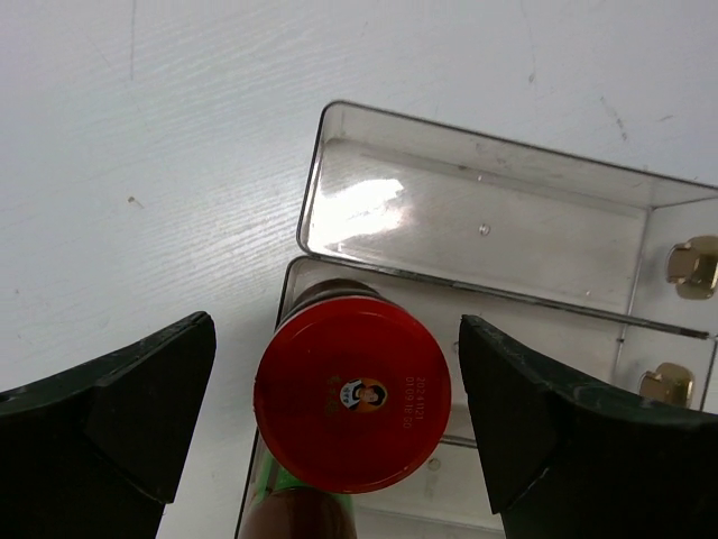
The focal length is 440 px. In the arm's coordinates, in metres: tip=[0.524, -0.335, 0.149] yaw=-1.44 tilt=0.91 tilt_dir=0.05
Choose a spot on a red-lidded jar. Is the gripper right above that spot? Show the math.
Red-lidded jar: pixel (352, 393)
Going straight down, the gripper lands at: (334, 323)
Gap right in the picture ≈ 0.005 m
Gap up in the picture ≈ -0.023 m
Picture right, in the arm's axes = (cos(yaw), sin(yaw)) = (cos(-1.44), sin(-1.44)) = (0.130, -0.991)
Picture up, in the arm's axes = (-sin(yaw), cos(yaw)) = (0.991, 0.130)
Move = gap right * picture right + gap up * picture up = 0.005 * (0.130, -0.991) + (-0.023) * (0.991, 0.130) = (-0.022, -0.008) m
Target = tip + move = (0.524, -0.335) + (-0.022, -0.008) = (0.502, -0.343) m
Length of the move = sqrt((-0.022)^2 + (-0.008)^2) = 0.023 m
Lined up (within 0.02 m)? 0.023 >= 0.02, so no
